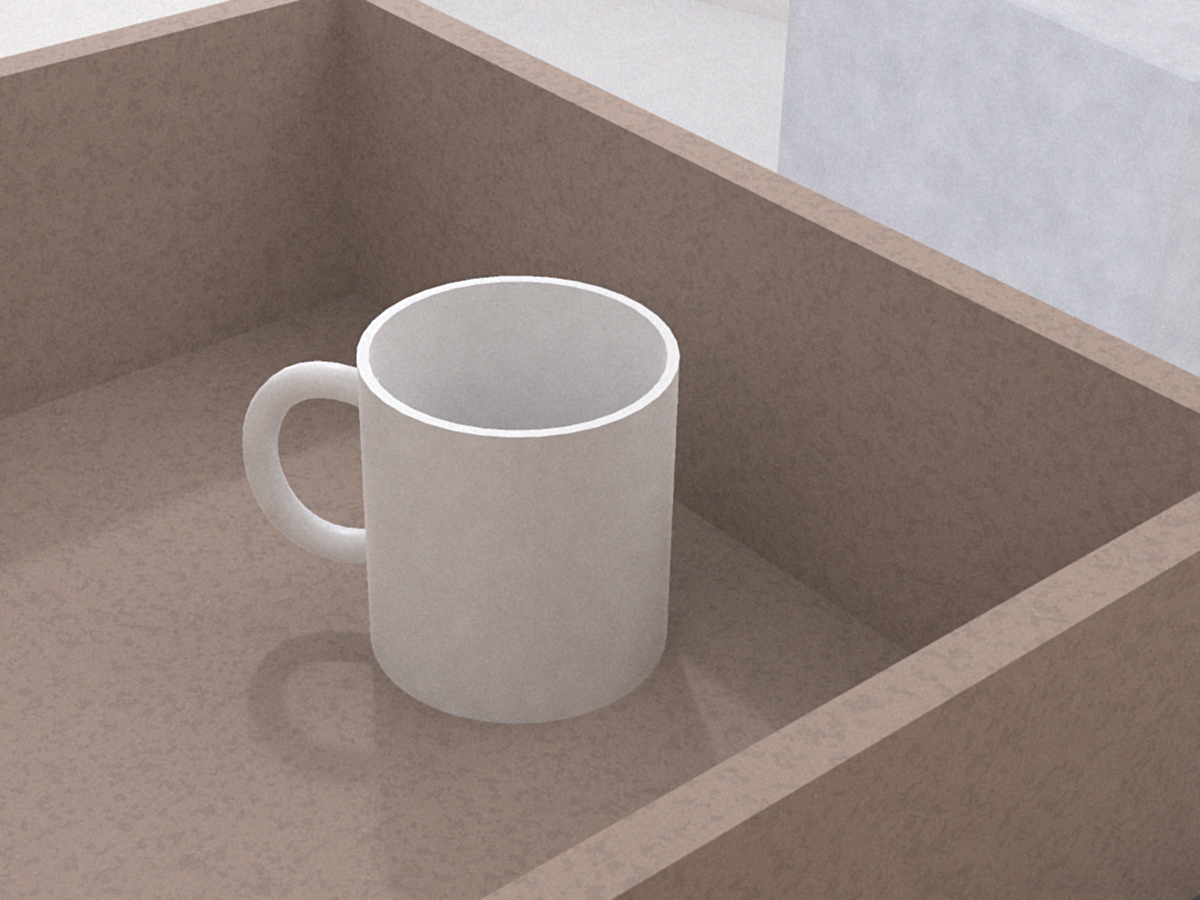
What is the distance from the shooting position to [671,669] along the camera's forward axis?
595 millimetres

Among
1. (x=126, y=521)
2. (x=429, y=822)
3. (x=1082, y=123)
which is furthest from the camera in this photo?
(x=1082, y=123)

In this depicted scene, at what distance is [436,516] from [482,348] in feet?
0.251

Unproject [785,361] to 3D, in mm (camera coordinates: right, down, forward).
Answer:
(53, -25, 603)

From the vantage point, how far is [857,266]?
566mm

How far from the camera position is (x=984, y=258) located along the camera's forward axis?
2.198 m

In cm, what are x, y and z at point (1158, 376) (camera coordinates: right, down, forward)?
(13.4, -1.8, 50.6)

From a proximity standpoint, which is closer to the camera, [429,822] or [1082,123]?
[429,822]

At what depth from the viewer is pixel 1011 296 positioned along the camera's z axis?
0.539 m

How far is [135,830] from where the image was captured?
536mm

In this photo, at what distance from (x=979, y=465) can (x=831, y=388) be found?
54 mm

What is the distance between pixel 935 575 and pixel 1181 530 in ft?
0.450

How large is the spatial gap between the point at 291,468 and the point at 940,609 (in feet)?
0.716

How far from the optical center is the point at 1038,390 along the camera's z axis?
53.0 centimetres

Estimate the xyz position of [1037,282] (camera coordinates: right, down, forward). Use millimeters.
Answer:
(444, -170, 2142)

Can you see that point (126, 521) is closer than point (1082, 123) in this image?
Yes

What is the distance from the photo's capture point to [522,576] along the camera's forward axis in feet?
1.797

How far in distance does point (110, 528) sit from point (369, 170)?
0.170 metres

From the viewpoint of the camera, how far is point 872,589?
0.607m

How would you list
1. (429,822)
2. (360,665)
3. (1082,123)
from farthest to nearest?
(1082,123) → (360,665) → (429,822)

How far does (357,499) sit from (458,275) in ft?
0.323

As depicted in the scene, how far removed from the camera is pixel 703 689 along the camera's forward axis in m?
0.588
